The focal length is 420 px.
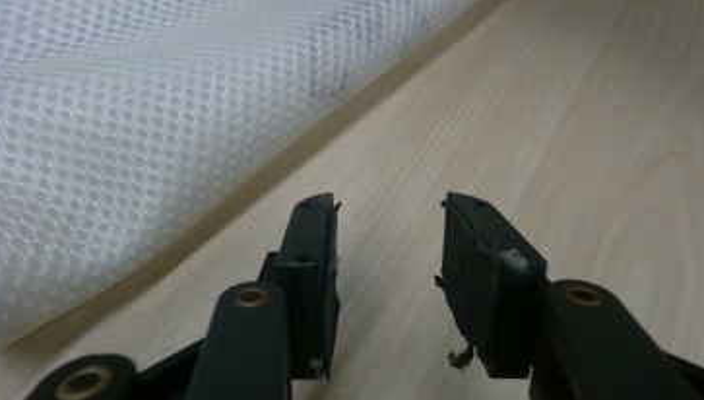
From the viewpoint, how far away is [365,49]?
15.6 cm

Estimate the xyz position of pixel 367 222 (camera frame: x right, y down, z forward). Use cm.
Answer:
(0.5, 0.7, 13.7)

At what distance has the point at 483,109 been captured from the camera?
0.541 ft

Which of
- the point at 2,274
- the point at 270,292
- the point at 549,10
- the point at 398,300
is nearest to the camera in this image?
the point at 270,292

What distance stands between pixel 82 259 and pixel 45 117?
40 mm

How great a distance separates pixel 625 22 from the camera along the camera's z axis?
20.4cm

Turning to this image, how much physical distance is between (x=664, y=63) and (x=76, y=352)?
255 millimetres

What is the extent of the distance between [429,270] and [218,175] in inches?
2.82

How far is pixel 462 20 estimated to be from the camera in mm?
189

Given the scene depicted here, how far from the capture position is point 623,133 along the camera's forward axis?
0.549 ft

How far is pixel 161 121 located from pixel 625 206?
0.521 ft

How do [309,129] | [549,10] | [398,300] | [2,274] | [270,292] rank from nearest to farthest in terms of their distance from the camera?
[270,292] → [2,274] → [398,300] → [309,129] → [549,10]

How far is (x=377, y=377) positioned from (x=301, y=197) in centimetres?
6.0

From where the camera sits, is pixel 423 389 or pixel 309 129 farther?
pixel 309 129

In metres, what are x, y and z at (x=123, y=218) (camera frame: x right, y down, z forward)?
(-0.063, 0.005, 0.115)

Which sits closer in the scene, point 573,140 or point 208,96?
point 208,96

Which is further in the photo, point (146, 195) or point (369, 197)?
point (369, 197)

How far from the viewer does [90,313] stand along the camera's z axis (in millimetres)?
115

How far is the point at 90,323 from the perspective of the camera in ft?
0.37

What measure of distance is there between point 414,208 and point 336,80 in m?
0.05

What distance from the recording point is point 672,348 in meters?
0.13

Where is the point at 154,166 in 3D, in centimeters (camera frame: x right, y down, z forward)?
(-5.6, -1.0, 12.0)

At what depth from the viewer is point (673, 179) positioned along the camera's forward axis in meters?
0.16
